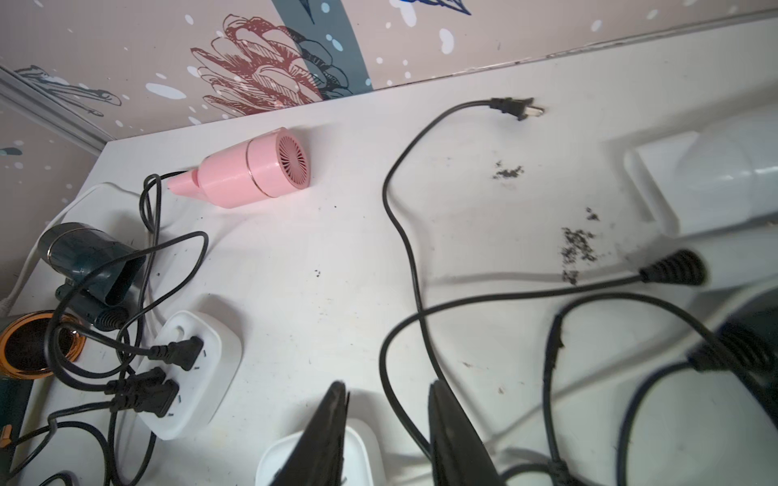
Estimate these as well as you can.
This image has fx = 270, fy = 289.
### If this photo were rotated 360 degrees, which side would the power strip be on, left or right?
left

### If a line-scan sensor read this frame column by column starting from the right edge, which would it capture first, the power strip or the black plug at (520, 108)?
the black plug

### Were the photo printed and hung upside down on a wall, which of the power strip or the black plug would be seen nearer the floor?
the black plug

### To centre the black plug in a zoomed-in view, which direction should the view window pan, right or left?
right

